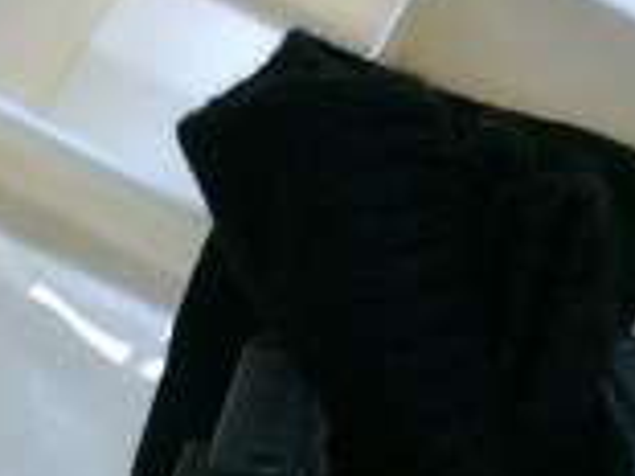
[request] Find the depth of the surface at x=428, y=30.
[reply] 18 centimeters
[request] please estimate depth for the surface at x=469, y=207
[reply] 9 centimeters
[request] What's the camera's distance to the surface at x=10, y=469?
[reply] 16 centimeters
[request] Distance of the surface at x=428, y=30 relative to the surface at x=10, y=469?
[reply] 11 centimeters
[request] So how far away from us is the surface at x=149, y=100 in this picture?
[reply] 18 centimeters
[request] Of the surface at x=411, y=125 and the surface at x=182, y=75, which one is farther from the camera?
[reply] the surface at x=182, y=75
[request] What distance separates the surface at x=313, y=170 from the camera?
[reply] 9 centimeters
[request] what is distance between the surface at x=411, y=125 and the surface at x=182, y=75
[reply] 11 centimeters
